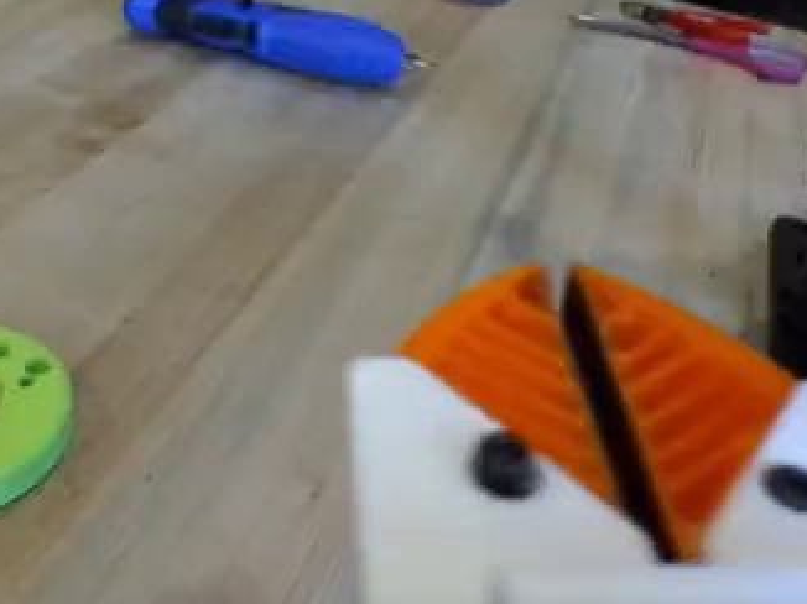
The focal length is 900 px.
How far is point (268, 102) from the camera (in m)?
0.609
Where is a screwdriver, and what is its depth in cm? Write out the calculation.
Pixel: (332, 48)
Opposite edges: (124, 5), (427, 65)
Apparent size = sqrt((427 - 124)^2 + (65 - 5)^2) = 309 px
Actual size: about 22.6 cm
Distance = focal length * actual size / apparent size = 900 * 22.6 / 309 = 65.8 cm
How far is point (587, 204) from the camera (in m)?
0.551
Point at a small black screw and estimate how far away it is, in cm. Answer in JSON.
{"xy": [503, 461], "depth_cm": 10.9}
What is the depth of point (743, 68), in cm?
76.3
